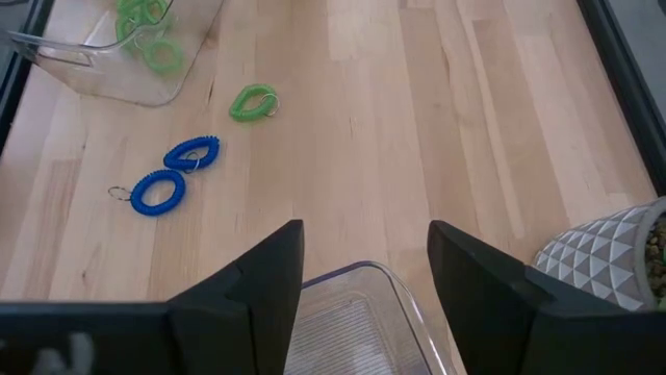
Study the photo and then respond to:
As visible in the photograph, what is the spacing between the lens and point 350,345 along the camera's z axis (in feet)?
0.984

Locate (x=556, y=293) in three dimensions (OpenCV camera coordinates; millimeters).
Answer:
(42, 20, 63)

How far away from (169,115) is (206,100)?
46mm

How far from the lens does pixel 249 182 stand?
14.18 inches

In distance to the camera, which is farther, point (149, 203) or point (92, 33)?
point (92, 33)

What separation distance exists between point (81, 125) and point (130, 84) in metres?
0.076

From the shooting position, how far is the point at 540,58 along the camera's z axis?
1.372 ft

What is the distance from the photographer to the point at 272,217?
0.345 meters

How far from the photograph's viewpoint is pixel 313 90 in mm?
403

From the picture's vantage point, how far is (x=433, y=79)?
408mm

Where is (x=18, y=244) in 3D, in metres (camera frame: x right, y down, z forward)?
(-0.319, 0.057, 0.339)

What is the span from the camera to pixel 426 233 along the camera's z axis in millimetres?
338

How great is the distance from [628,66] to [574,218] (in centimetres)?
21.2

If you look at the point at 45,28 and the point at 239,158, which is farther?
the point at 45,28

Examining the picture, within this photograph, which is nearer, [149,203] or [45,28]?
[149,203]

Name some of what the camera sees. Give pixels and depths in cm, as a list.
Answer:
- plant pot (609,250): 23.1 cm

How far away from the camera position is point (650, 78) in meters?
0.394

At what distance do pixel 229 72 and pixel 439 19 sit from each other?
281 mm
